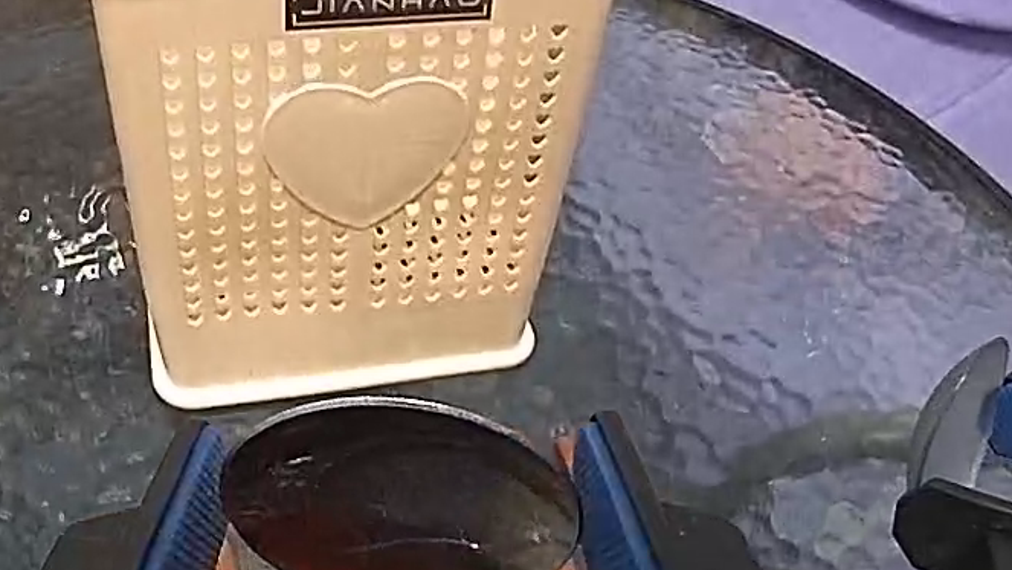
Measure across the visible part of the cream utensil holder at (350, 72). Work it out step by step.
Real size ≈ 13.1 cm
Opposite edges: (119, 153), (589, 93)
Apparent size = √((589 − 119)² + (153 − 93)²) = 474 px
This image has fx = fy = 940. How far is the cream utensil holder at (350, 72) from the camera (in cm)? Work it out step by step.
Depth = focal length × real size / apparent size = 940 × 13.1 / 474 = 26.0 cm
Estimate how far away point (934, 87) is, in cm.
69.1
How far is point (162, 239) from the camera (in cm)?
26.0
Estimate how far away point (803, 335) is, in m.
0.350
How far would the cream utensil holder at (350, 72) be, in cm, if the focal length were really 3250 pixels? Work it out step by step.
Depth = focal length × real size / apparent size = 3250 × 13.1 / 474 = 89.8 cm
